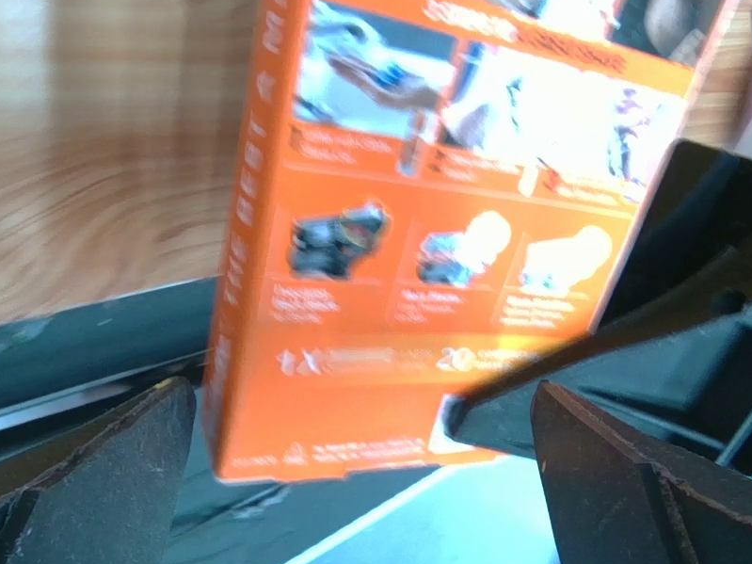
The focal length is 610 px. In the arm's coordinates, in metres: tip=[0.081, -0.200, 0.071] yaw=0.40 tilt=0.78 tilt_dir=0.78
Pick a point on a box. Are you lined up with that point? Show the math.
Box: at (433, 227)
Going straight down, the gripper lands at: (361, 393)
Offset right in the image ≈ 0.021 m
Offset up in the image ≈ 0.039 m
Image right, in the arm's axes = (cos(yaw), sin(yaw)) = (cos(0.40), sin(0.40)) = (0.921, 0.389)
Image up, in the arm's axes = (-sin(yaw), cos(yaw)) = (-0.389, 0.921)
Move = offset right · image right + offset up · image up = 0.021 · (0.921, 0.389) + 0.039 · (-0.389, 0.921) = (0.004, 0.044) m
Target = tip + move = (0.081, -0.200) + (0.004, 0.044) = (0.085, -0.156) m
Distance to move = √(0.004² + 0.044²) = 0.044 m
Lined up (within 0.02 m)? 0.044 ≥ 0.02, so no
